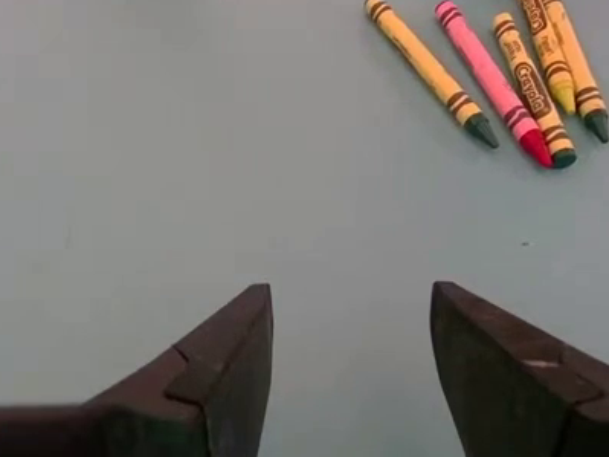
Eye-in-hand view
> If you covered the half of the photo that doesn't show the yellow-orange crayon at (464, 109), which half would stay visible, left or right?
right
> To slide the yellow crayon at (525, 72) toward the centre of the photo, which side of it should you push on, left or right?
right
